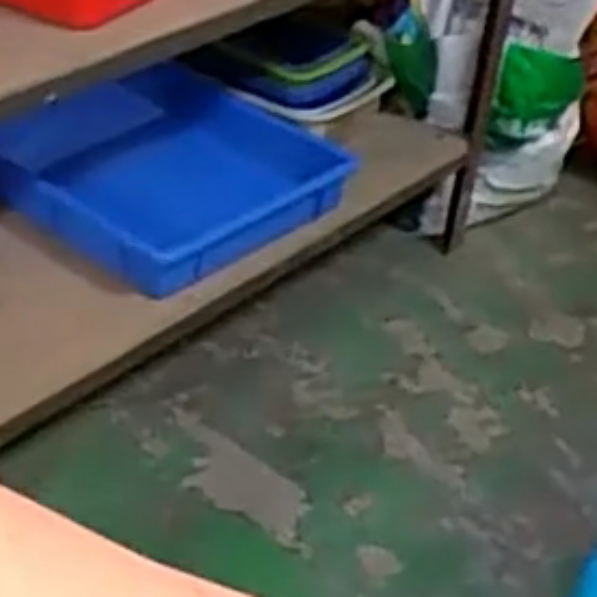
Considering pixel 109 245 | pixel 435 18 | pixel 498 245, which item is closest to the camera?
pixel 109 245

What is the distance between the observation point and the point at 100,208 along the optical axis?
5.169 feet

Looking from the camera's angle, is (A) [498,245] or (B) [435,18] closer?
(B) [435,18]

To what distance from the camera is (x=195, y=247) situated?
58.82 inches

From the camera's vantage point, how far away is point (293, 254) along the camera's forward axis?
1600mm

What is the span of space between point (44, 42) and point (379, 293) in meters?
0.760

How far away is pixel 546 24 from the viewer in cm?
174.2

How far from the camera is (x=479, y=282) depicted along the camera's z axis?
6.330ft

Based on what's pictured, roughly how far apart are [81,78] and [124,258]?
0.364 meters

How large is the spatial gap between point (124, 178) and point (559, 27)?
636 millimetres

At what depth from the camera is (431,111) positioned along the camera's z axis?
1858mm

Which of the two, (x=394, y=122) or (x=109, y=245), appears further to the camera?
(x=394, y=122)

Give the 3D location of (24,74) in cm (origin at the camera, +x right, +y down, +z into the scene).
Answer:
(-26.4, -21.6, 118.8)

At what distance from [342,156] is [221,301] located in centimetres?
26.1

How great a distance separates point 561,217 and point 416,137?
0.332m

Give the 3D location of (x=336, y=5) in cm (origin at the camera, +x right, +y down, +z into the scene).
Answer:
(5.8, -44.6, 188.5)

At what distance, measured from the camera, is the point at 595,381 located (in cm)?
176.7

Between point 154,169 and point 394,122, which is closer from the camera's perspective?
point 154,169

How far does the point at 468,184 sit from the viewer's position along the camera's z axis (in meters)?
1.922

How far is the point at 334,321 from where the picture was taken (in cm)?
178.4

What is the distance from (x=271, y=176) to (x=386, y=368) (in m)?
0.327

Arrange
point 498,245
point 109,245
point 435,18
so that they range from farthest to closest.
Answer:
point 498,245 > point 435,18 > point 109,245

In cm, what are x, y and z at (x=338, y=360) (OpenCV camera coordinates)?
(5.5, 8.5, 174.6)
